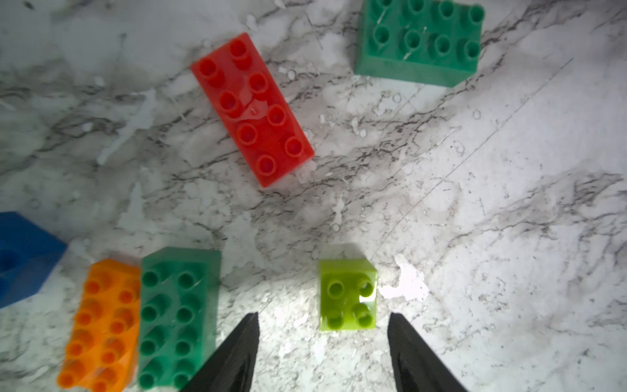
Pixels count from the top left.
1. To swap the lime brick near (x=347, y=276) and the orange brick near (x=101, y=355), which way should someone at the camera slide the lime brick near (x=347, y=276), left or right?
left
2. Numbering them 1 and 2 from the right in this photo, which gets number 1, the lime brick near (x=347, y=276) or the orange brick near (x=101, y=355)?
the lime brick
